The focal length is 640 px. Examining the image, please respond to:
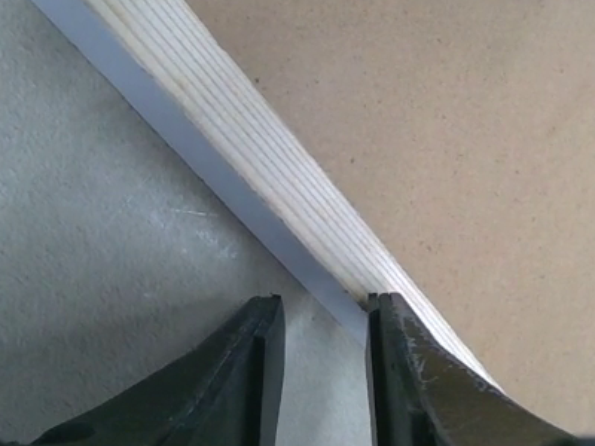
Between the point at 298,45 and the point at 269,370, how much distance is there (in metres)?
0.072

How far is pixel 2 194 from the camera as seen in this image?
0.121 metres

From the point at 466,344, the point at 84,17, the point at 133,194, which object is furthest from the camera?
the point at 466,344

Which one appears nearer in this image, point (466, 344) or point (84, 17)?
point (84, 17)

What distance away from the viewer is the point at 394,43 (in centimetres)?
16.1

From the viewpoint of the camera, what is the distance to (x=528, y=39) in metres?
0.192

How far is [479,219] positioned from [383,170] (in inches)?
1.67

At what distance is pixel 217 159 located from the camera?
0.128 m

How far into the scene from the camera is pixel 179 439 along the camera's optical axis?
0.071 metres

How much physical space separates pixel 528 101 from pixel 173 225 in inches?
4.70

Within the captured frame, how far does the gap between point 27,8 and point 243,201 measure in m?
0.054

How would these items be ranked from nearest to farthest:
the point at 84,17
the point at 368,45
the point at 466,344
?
the point at 84,17 < the point at 368,45 < the point at 466,344

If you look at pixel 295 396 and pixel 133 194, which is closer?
pixel 133 194

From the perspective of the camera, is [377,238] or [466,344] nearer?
[377,238]

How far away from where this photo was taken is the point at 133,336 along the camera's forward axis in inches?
5.43

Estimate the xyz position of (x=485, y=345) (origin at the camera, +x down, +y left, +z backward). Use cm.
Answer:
(3.8, -5.8, -19.5)

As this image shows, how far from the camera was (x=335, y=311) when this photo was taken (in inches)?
6.37

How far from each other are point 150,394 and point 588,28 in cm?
19.2

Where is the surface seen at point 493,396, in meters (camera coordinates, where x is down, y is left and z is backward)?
(0.024, -0.027, -0.086)

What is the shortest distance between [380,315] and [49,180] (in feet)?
0.225

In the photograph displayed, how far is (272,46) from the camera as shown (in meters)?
0.141

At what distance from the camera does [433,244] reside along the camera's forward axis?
6.98 inches

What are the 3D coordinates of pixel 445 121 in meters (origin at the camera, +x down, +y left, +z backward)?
(-0.028, -0.041, -0.174)
